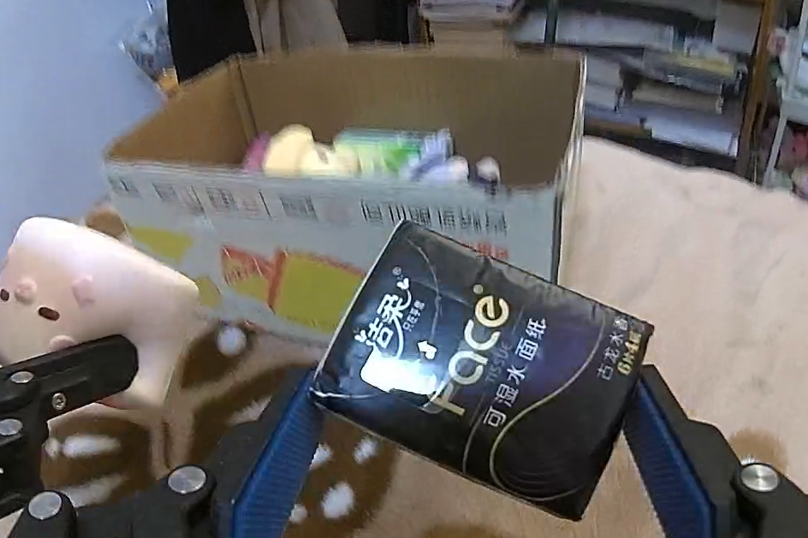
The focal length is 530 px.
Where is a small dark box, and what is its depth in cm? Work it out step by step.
Location: (497, 373)
Opposite edges: (348, 311), (620, 426)
Apparent size = √((620 − 348)² + (426 − 311)²) = 295 px
Actual size ≈ 6.3 cm
Depth = focal length × actual size / apparent size = 530 × 6.3 / 295 = 11.3 cm
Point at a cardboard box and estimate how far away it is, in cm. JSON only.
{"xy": [278, 253], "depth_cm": 22.9}
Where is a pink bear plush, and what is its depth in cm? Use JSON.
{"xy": [69, 284], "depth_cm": 12.7}
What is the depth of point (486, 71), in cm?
30.0
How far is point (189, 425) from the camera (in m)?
0.243
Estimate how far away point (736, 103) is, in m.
0.925
